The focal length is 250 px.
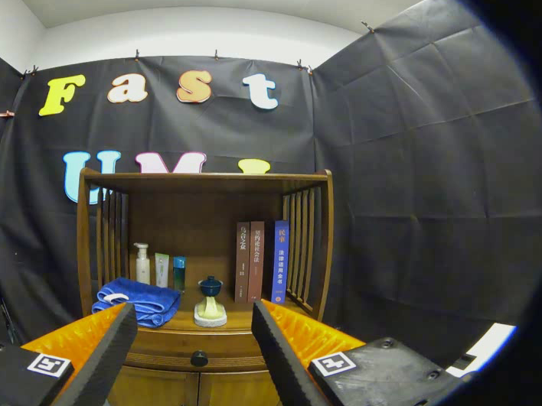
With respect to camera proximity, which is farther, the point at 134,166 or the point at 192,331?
the point at 134,166

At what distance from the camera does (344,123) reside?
126.8cm

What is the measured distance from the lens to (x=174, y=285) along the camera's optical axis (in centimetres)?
70.0

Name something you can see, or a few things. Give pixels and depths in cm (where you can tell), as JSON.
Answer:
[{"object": "folded blue towel", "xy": [138, 300]}, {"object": "drawer", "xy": [197, 350], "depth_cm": 43.9}, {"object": "countertop", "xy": [235, 319], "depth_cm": 54.4}]

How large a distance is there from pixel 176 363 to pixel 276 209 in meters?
0.64

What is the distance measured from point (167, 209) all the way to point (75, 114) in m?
0.96

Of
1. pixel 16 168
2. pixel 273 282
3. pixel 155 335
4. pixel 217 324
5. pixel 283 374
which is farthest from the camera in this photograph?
pixel 16 168

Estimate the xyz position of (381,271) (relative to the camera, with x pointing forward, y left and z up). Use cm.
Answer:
(96.1, -49.2, -31.6)

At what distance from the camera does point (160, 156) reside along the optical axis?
1.18m

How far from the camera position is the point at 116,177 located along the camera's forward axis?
44.8cm

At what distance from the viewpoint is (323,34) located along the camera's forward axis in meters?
1.66

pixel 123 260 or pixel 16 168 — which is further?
pixel 16 168

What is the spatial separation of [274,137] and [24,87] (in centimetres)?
171.2

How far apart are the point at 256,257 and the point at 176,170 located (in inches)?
30.33

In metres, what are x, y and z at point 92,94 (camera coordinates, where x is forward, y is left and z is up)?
(1.054, 0.981, 0.757)

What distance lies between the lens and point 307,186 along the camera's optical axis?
646 mm

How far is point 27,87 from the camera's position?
86.1cm

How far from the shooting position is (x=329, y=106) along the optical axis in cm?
138.4
